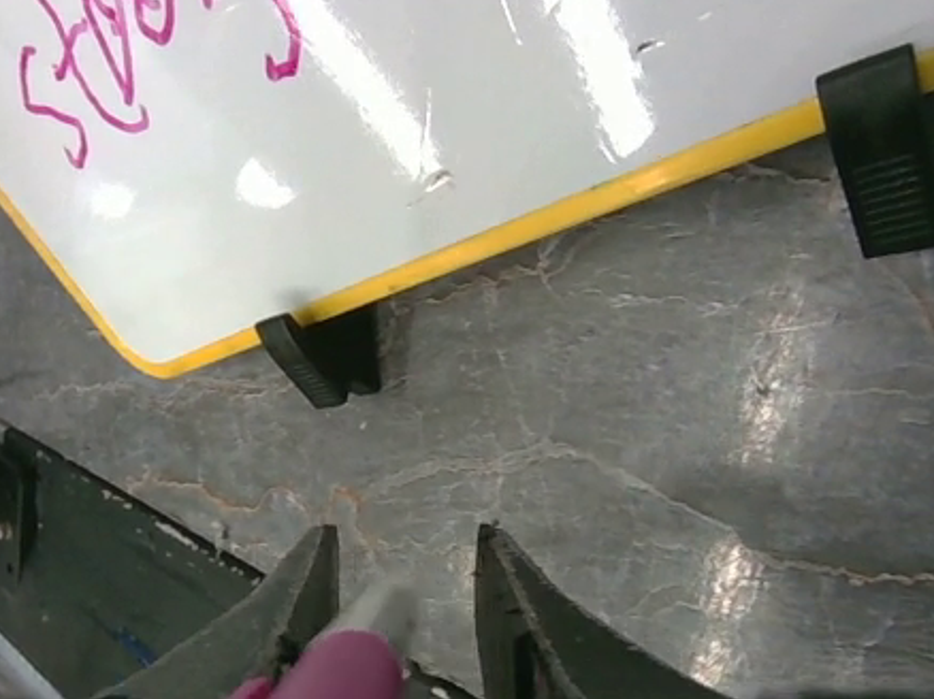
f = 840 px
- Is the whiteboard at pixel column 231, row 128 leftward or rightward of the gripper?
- Left.
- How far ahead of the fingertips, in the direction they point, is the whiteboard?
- 10.9 cm.
